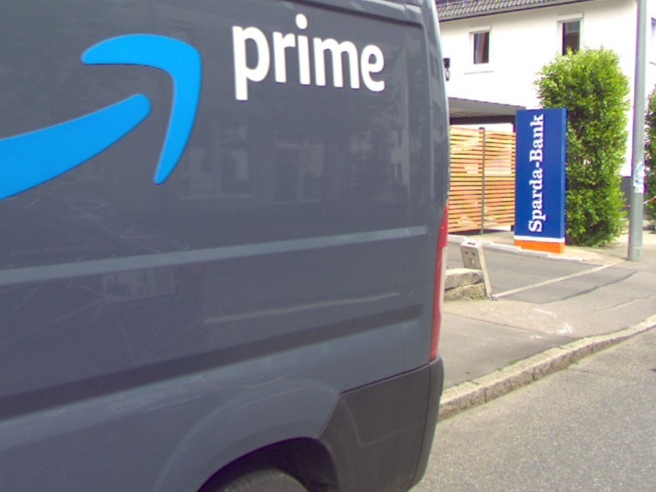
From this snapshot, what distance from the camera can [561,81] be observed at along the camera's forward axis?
1499 cm

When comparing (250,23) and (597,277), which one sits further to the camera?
(597,277)

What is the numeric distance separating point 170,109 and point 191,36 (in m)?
0.24

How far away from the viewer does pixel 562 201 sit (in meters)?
14.0

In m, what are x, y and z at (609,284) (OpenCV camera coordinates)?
(3.74, 0.46, 11.17)

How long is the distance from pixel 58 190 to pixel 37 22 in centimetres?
35

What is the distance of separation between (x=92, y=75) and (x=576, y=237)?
1480 centimetres

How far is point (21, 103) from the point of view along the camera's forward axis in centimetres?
138

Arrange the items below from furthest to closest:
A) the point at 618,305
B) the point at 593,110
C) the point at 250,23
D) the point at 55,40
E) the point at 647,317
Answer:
1. the point at 593,110
2. the point at 618,305
3. the point at 647,317
4. the point at 250,23
5. the point at 55,40

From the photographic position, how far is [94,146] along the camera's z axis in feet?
5.63

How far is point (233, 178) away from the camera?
72.1 inches

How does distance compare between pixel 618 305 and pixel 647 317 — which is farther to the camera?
pixel 618 305

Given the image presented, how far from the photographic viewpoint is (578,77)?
14780mm

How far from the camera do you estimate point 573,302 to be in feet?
31.2

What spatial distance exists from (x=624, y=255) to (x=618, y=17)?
1404cm

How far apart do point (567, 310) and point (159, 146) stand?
749 centimetres

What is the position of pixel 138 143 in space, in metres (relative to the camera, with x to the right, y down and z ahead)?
(-0.41, -0.21, 1.52)

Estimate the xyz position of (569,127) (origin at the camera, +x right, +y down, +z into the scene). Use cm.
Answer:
(447, -222, 1506)

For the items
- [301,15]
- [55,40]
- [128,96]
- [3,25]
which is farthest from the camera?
[301,15]

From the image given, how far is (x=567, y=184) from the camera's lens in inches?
547

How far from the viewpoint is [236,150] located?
1892mm

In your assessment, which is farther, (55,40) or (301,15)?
(301,15)

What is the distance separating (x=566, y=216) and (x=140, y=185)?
1432 centimetres
